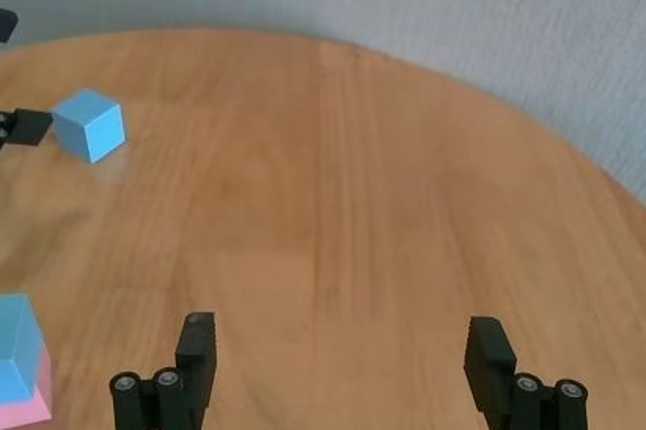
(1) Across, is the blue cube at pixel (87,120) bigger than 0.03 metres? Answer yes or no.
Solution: yes
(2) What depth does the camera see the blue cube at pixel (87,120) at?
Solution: 0.376 metres
